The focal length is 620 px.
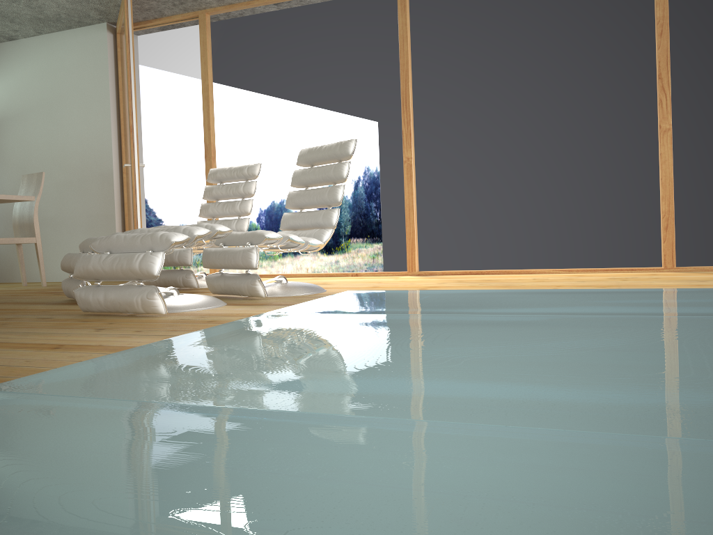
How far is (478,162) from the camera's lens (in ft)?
15.8

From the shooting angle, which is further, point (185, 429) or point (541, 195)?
point (541, 195)

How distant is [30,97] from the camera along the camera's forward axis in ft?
20.3

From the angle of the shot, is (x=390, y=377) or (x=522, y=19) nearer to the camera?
(x=390, y=377)

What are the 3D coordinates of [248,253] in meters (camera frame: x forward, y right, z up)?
(3.43, -0.60, -0.02)

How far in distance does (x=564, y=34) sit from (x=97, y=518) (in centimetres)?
466

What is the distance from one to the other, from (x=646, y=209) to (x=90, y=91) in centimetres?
502

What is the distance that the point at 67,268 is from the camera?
376 cm

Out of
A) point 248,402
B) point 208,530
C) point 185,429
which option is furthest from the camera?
point 248,402

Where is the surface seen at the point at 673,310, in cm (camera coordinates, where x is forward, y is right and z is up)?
(241, 124, -24)

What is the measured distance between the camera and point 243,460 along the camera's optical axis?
3.09 ft

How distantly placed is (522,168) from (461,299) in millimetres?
1963

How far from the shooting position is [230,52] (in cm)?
556

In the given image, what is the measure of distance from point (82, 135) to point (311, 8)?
8.41ft

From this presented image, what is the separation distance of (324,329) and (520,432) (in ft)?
4.23

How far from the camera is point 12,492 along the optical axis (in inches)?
33.6

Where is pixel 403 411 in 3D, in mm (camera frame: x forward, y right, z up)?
(1173, 89, -308)

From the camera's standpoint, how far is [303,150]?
4283mm

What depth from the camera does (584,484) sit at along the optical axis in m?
0.81

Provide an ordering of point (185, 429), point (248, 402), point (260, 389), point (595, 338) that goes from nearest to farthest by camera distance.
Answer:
point (185, 429) < point (248, 402) < point (260, 389) < point (595, 338)

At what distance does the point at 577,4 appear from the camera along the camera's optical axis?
4541 millimetres

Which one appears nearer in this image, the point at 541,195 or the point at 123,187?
the point at 541,195

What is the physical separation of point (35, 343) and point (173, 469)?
5.04 ft
